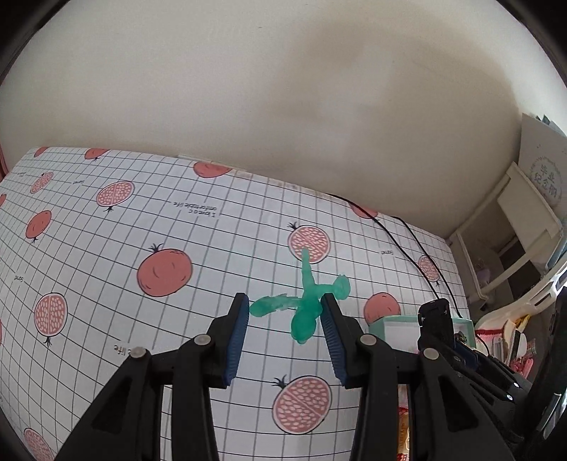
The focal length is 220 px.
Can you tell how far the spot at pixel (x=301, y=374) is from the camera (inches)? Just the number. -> 8.0
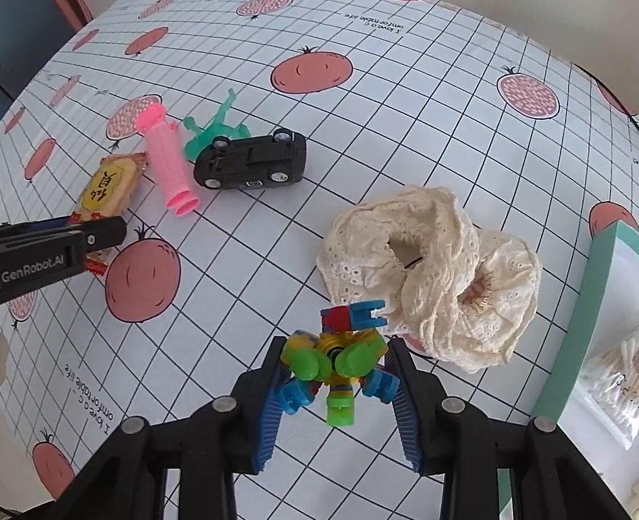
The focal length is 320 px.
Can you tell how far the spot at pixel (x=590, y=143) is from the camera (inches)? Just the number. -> 7.6
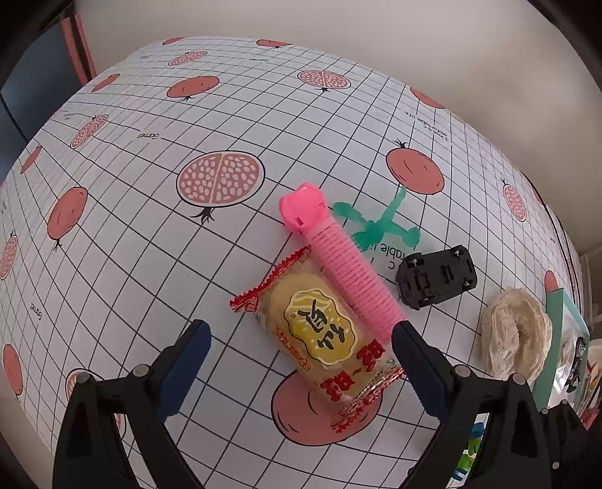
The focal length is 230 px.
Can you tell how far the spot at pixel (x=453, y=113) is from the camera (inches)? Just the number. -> 10.9
